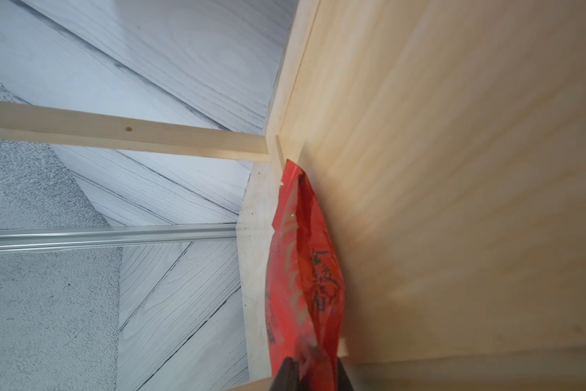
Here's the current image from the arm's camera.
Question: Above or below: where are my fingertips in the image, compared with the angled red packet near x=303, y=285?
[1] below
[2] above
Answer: 1

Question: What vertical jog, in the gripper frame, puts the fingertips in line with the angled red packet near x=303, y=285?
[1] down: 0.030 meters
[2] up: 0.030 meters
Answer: 2

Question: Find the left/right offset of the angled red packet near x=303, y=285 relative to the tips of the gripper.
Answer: left: 0.004 meters

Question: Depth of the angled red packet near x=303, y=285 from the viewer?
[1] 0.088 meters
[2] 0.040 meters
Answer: 1

